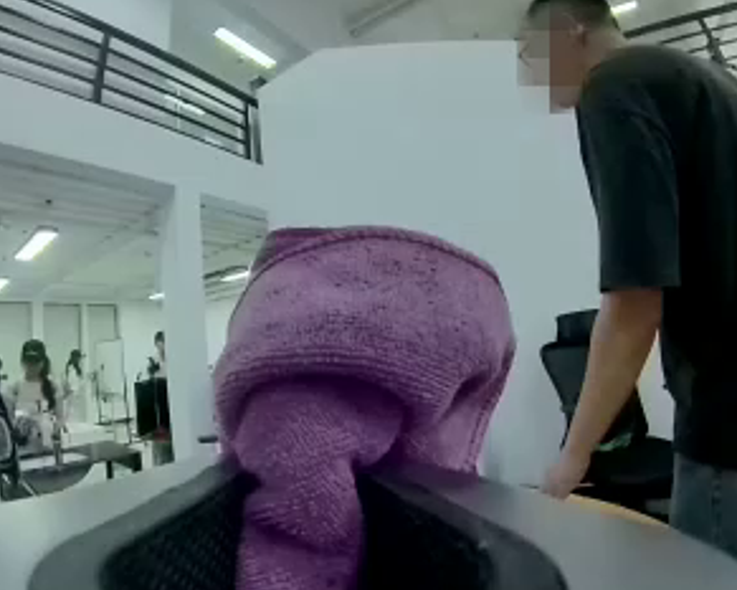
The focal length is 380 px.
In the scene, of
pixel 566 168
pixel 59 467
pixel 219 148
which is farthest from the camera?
pixel 219 148

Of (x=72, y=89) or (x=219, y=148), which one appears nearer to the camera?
(x=72, y=89)

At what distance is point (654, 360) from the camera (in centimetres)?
184.4

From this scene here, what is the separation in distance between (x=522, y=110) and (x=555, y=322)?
1.28 m

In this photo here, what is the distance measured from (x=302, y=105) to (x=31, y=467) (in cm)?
319.5

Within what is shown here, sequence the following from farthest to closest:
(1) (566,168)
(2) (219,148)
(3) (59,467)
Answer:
(2) (219,148) → (1) (566,168) → (3) (59,467)

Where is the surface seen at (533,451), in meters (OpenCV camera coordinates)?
(0.961, 0.904, 2.110)

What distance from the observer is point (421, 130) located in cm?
247.4

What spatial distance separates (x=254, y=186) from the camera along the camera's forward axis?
10.095 ft

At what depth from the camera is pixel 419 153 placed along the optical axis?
2479 millimetres

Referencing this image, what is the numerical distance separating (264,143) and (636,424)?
11.050 ft

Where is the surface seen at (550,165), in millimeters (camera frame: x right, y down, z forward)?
(1083, -734, 2104)

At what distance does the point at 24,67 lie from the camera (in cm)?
161.8

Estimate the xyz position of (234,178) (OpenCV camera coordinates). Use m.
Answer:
(-1.083, -0.952, 2.890)

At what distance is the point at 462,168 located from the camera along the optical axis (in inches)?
92.30

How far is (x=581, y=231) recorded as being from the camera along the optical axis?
2.03 m

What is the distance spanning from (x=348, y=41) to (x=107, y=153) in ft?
14.98

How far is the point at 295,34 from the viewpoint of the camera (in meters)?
4.09

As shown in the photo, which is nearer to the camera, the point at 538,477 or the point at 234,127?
the point at 538,477

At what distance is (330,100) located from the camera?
9.299ft

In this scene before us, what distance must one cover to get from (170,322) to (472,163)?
2.24 metres

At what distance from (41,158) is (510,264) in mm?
2876
